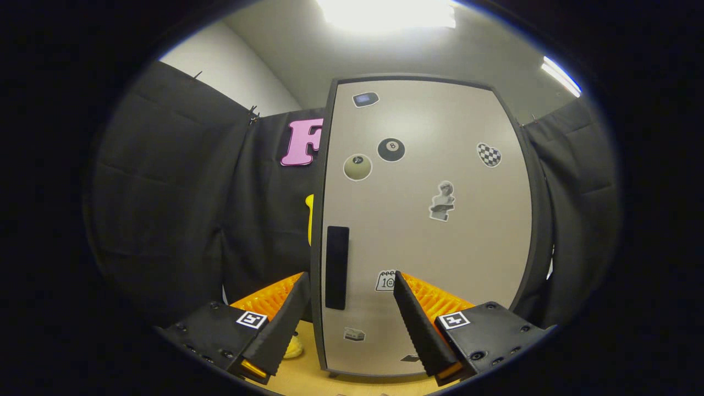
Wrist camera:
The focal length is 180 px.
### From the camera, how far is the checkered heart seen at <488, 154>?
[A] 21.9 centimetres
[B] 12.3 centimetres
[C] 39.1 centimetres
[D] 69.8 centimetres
A

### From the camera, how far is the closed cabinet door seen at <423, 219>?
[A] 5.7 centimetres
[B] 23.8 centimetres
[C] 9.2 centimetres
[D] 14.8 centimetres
B

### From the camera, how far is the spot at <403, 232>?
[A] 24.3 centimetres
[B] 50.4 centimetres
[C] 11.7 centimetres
A

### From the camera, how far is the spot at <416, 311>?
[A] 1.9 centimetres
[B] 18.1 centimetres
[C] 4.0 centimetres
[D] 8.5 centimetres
D

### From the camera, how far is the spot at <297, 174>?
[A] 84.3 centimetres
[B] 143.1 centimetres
A

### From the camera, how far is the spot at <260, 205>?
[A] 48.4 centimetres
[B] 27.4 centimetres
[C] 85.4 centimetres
C

